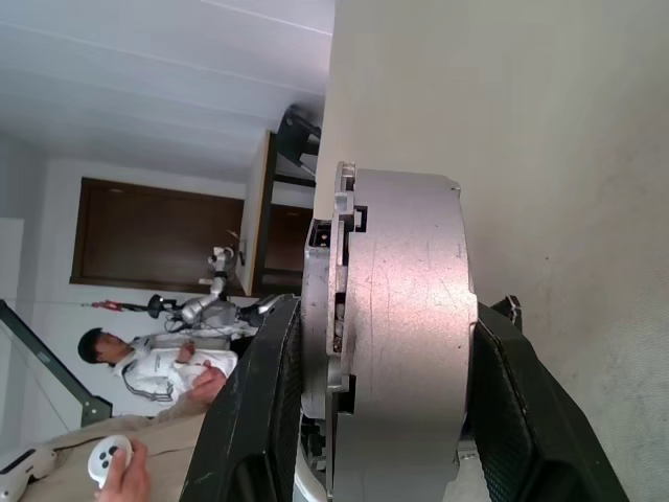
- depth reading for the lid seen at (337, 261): 85mm.
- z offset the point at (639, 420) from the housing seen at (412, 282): 47mm.
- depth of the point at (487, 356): 75mm.
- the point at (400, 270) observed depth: 82mm.
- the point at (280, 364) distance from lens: 71mm.
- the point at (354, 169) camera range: 98mm.
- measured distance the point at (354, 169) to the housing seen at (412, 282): 33mm.
